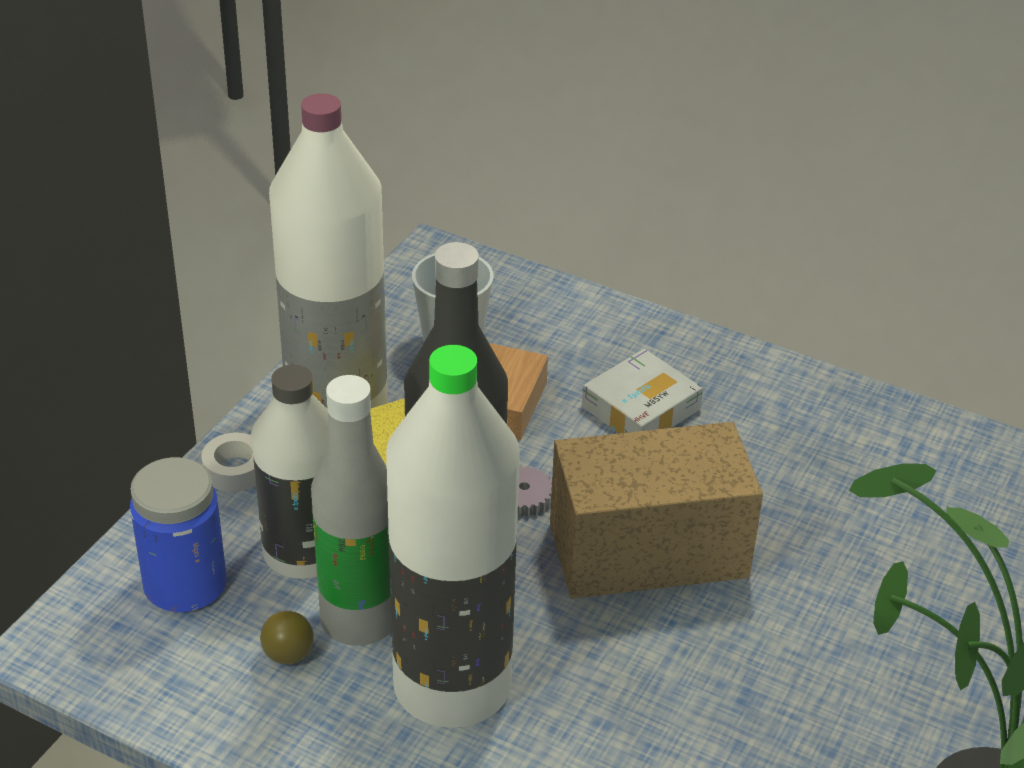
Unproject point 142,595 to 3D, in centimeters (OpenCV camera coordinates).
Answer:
(-28.7, 16.4, 138.5)

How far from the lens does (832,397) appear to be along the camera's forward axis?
5.192 feet

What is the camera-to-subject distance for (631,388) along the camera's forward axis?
1545 mm

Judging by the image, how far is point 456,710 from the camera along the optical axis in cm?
128.3

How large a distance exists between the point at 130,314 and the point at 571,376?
1.989 feet

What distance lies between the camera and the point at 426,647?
4.078 feet

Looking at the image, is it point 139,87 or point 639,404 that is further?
point 139,87

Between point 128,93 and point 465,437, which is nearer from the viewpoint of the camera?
point 465,437

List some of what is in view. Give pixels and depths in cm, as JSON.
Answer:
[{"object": "bottle", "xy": [289, 470], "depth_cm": 132.6}]

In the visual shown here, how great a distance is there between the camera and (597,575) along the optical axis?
1380 millimetres

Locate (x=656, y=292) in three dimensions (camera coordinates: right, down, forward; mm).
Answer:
(228, -145, 2821)

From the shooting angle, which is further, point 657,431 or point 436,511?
point 657,431

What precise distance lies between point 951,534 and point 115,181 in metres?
0.93

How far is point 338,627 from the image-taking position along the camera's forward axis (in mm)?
1343

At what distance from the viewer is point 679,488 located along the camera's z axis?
135.5 cm

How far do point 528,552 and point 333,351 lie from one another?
227 mm

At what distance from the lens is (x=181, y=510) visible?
1.30m

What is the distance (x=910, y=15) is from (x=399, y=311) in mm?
2161
